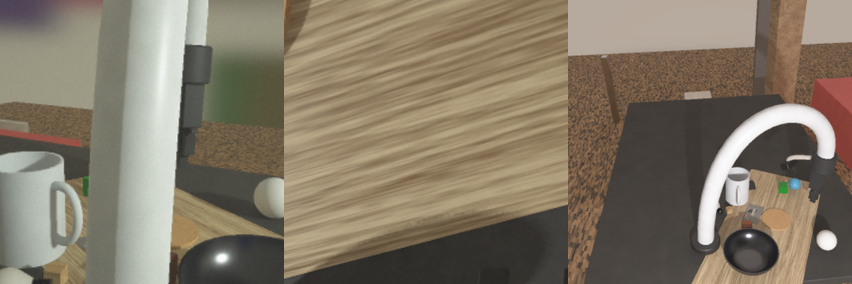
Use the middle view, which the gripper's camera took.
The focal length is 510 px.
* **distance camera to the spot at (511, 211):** 17 centimeters
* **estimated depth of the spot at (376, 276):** 20 centimeters
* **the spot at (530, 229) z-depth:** 18 centimeters
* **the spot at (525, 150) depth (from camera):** 16 centimeters
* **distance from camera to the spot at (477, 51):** 14 centimeters
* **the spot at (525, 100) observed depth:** 15 centimeters
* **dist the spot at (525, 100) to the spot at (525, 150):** 2 centimeters
